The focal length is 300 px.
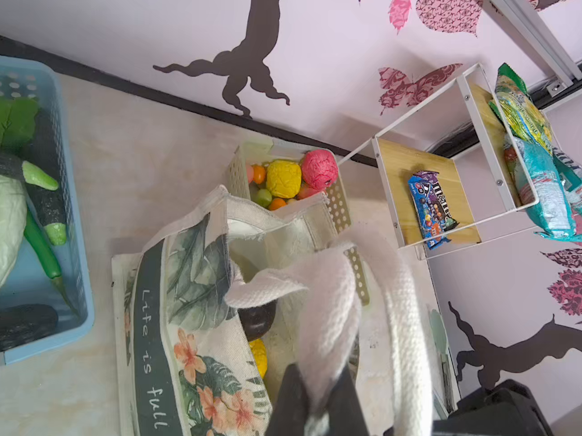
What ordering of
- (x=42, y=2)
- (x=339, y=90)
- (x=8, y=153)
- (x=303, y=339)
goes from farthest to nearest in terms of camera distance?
(x=339, y=90) > (x=42, y=2) > (x=8, y=153) > (x=303, y=339)

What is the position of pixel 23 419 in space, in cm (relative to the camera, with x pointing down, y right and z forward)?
(18.9, -26.8, 32.7)

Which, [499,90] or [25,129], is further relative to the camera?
[499,90]

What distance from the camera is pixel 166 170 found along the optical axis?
488 millimetres

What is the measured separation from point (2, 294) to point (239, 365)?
0.974 ft

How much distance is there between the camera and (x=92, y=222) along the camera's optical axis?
0.413m

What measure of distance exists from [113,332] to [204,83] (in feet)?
1.314

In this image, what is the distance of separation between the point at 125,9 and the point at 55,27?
10.2 cm

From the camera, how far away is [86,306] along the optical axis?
31.7 cm

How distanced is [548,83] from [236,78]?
0.676 m

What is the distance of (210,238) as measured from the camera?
0.229 m

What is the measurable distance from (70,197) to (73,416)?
22.2 centimetres

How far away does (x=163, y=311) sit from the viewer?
26.5cm

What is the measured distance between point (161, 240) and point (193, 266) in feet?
0.207

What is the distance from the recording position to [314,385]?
7.9 cm

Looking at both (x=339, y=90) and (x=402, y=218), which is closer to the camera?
(x=402, y=218)

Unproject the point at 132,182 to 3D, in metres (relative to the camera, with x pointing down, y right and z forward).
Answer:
(-0.049, -0.229, 0.456)

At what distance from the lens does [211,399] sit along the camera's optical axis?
23.9 centimetres

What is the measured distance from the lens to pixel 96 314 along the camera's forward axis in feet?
1.259

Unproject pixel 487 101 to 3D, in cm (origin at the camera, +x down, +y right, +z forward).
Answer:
(-16.8, 30.4, 43.9)

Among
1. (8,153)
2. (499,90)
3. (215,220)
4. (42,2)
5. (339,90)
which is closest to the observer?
(215,220)

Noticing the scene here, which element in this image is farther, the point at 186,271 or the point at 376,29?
the point at 376,29

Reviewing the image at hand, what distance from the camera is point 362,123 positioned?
731 millimetres
